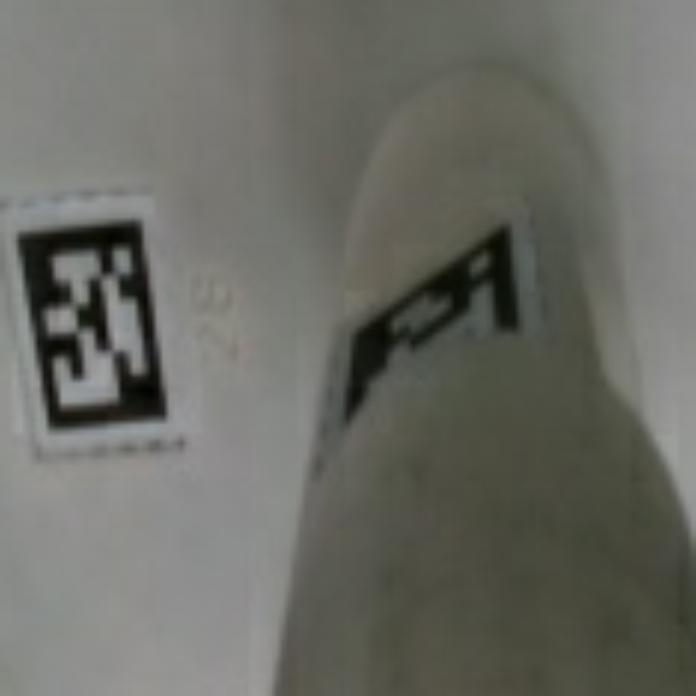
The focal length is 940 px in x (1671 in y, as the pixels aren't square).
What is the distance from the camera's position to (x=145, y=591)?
0.564ft

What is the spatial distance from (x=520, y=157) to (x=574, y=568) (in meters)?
0.065

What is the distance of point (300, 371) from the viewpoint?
0.157 metres

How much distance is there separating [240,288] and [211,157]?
0.042ft

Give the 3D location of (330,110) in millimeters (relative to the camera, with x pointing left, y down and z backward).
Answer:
(3, -20, -144)

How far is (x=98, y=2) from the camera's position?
14.6cm

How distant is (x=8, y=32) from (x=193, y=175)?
3.0 cm

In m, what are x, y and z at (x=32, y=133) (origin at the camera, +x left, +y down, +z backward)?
(0.049, -0.019, -0.154)

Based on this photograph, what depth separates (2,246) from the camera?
0.159 meters

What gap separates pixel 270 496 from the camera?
0.535 ft

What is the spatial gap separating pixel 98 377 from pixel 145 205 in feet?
0.067

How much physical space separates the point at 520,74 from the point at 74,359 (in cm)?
7.9

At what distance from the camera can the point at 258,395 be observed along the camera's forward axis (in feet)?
0.520

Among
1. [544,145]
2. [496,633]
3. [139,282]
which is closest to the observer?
[496,633]

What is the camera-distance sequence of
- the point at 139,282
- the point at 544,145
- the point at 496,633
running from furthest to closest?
the point at 139,282
the point at 544,145
the point at 496,633

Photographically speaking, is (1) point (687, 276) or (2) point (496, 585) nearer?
(2) point (496, 585)

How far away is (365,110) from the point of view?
14.3 centimetres

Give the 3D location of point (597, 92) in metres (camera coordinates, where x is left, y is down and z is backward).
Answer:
(-0.037, -0.021, -0.137)

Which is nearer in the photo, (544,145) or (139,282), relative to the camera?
(544,145)

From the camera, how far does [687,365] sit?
0.145 m

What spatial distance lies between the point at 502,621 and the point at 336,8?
0.270ft

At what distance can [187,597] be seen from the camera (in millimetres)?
171

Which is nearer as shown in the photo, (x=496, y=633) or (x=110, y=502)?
(x=496, y=633)
